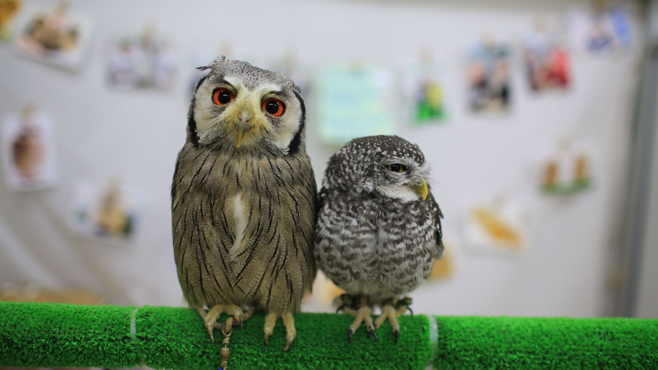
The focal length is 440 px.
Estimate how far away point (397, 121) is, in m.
0.81
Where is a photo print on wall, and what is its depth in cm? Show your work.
Location: (489, 78)
Edge pixels: (489, 41), (489, 112)
Size in the image = 112 - 41 = 71 px
Actual size: about 12.7 cm
Depth = focal length * actual size / size in the image = 440 * 12.7 / 71 = 78.7 cm
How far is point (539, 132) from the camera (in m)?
0.82
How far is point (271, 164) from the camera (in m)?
0.38
